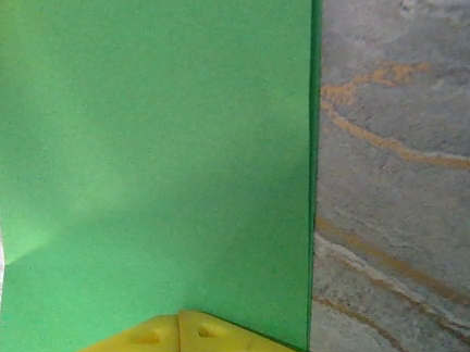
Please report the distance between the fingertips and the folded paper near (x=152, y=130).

I'd put it at 1.8 inches.

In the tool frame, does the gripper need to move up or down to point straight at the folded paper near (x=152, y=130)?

It's up in the gripper's frame.

